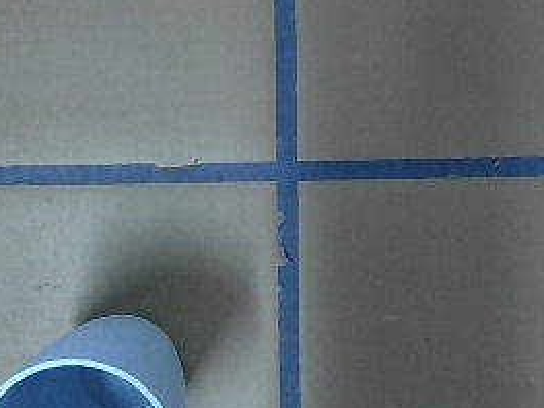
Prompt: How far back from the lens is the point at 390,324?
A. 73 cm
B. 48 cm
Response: B. 48 cm

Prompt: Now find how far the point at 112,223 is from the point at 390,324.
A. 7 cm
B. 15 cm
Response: B. 15 cm

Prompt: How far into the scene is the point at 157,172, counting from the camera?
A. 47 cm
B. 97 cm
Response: A. 47 cm

